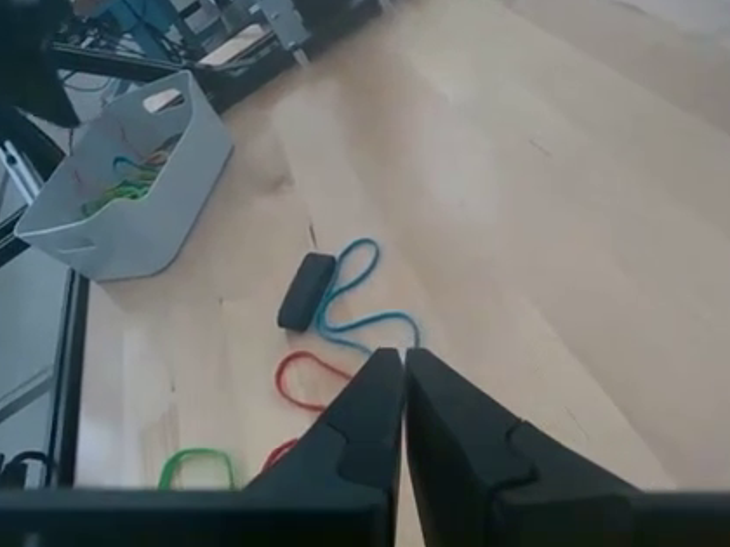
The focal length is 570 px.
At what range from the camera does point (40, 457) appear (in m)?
0.412

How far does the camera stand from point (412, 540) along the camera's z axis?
25.7 cm

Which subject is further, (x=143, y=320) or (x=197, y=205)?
(x=197, y=205)

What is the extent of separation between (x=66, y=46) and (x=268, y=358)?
412mm

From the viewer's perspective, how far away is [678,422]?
23.8cm

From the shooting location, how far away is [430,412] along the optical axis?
0.268 feet

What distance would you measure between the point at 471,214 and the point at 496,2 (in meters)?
0.260

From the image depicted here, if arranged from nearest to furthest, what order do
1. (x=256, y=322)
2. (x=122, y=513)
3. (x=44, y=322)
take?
(x=122, y=513), (x=256, y=322), (x=44, y=322)

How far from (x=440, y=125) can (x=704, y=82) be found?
6.92 inches

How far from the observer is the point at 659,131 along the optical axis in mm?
339

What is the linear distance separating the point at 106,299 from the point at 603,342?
0.431 meters

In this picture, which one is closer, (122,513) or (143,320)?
(122,513)

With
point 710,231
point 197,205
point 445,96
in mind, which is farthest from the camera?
point 197,205

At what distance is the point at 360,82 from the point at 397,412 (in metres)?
0.510

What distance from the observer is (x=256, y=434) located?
0.338 m

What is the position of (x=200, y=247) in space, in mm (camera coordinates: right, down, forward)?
(-145, -23, 495)

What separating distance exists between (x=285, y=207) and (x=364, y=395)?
0.403 m

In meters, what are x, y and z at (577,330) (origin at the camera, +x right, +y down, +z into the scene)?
(0.107, 0.029, 0.284)

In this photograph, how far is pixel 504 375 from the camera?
0.945 feet

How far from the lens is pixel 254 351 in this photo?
0.383 meters

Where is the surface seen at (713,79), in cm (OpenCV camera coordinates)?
(20.9, -11.7, 34.4)

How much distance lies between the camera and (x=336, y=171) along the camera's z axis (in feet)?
1.543

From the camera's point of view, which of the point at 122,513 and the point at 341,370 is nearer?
the point at 122,513
